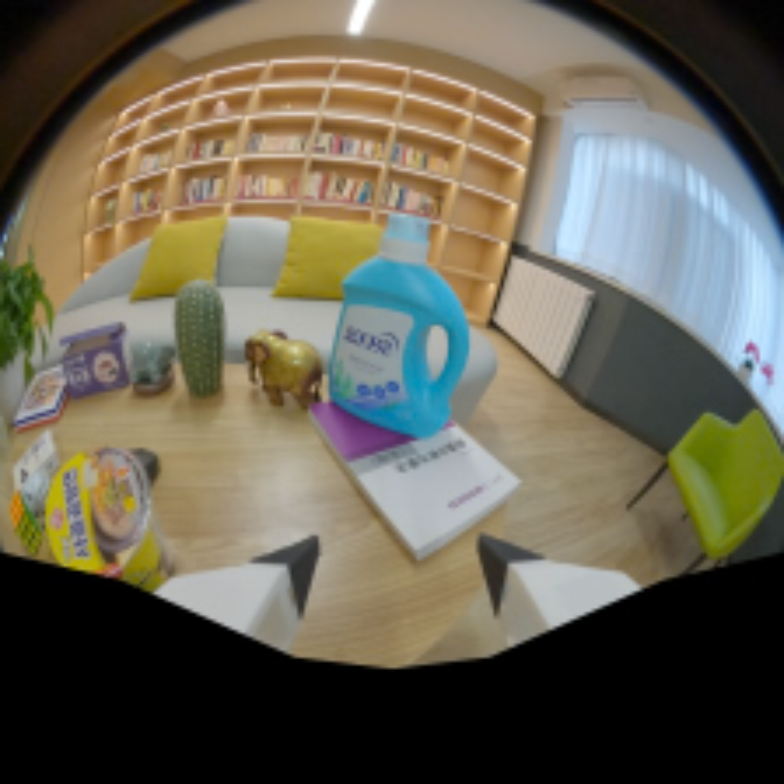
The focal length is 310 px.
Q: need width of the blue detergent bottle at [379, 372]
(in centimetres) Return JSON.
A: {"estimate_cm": 15.8}
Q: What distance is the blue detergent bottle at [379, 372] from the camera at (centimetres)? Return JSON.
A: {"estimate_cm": 38.9}
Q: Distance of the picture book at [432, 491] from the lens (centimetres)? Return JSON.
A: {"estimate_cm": 34.7}
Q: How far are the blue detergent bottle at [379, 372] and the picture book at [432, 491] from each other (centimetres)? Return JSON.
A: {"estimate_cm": 16.1}
